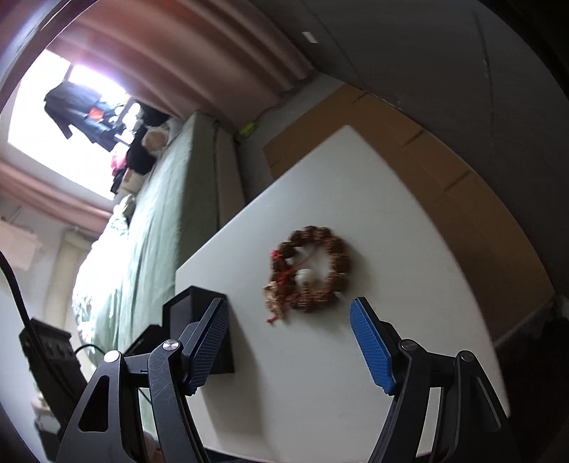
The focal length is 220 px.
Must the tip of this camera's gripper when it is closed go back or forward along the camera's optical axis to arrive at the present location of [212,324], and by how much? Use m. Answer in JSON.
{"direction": "back", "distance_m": 0.038}

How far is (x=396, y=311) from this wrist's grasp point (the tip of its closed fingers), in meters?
0.09

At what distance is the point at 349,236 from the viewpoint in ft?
0.68

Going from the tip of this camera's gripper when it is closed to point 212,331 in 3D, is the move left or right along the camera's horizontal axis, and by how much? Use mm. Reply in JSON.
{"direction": "left", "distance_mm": 35}

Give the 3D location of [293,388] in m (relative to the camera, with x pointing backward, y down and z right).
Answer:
(-0.187, 0.142, 0.006)

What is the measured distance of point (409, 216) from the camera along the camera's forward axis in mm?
171

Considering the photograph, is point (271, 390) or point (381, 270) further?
point (271, 390)

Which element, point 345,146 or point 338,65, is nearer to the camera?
point 345,146

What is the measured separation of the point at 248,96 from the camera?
1245 millimetres

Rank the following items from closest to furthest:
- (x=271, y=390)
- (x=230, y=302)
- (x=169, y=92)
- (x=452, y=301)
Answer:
(x=452, y=301) → (x=271, y=390) → (x=230, y=302) → (x=169, y=92)

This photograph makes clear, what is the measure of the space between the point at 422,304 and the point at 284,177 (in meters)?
0.24

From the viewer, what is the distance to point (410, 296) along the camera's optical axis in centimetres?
15.1

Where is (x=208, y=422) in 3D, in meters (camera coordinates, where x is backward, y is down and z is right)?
(-0.235, 0.268, -0.120)

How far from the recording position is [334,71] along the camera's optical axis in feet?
3.23

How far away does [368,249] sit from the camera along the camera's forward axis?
0.19 m

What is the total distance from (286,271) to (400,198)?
0.453 feet

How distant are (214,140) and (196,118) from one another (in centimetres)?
21.7

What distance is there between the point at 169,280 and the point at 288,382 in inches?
15.66

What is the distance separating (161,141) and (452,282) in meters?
1.88

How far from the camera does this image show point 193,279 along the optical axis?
0.38m

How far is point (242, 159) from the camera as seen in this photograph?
4.599 feet

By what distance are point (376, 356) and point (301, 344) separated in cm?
14.0

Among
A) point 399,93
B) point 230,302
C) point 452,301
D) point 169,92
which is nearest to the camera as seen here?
point 452,301

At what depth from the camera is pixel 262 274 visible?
268 mm

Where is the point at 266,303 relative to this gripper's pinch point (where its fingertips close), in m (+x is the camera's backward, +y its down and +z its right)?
(-0.115, 0.030, -0.025)

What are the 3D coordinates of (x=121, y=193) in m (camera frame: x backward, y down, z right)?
(-1.589, -0.490, -1.569)

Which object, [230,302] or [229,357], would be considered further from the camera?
[230,302]
